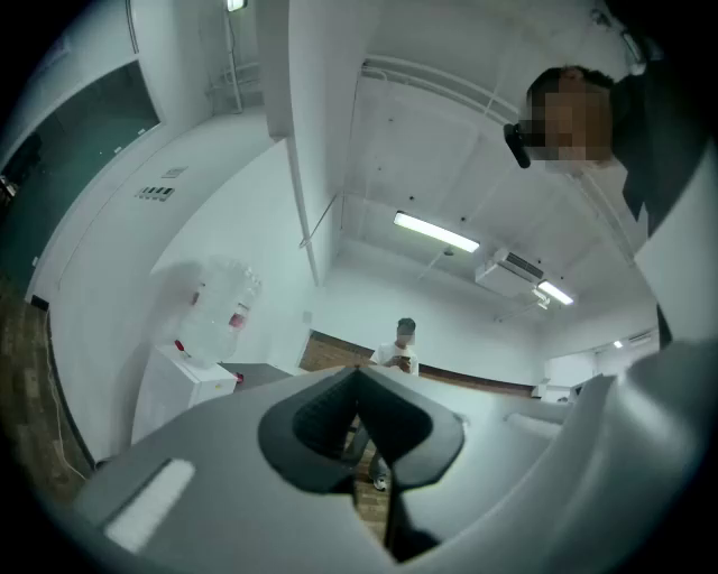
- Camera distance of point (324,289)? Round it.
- 289 cm.
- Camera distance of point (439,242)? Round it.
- 251 cm.
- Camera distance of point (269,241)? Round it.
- 112 cm.
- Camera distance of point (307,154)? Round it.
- 104 cm.
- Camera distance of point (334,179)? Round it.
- 174 cm.
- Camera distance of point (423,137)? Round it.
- 146 cm.
